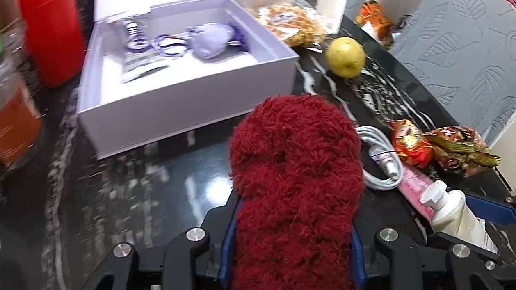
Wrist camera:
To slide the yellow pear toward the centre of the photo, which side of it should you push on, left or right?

Right.

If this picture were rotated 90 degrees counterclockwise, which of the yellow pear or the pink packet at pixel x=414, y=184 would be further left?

The yellow pear.

